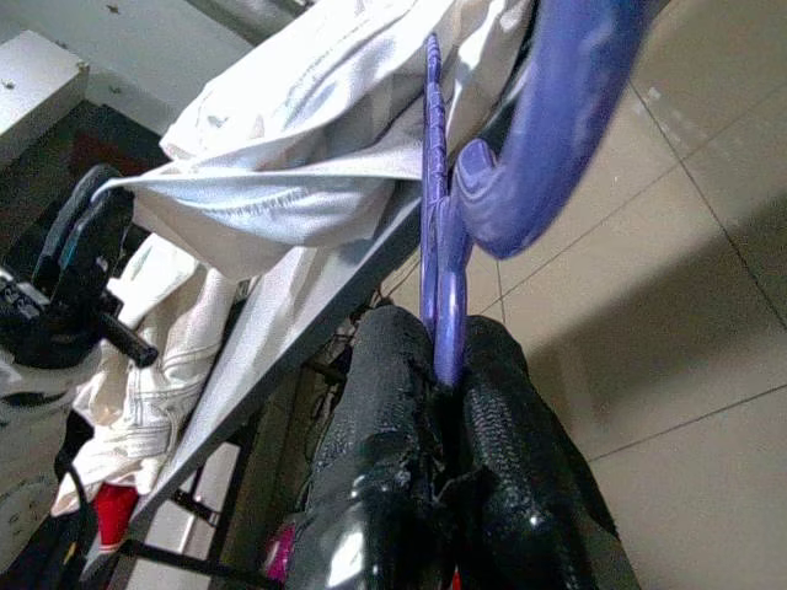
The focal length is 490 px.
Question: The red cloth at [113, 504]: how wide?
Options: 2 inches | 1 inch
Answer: 2 inches

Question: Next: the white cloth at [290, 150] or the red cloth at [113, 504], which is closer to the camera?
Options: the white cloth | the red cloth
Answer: the white cloth

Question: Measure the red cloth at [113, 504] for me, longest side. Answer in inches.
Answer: 3 inches

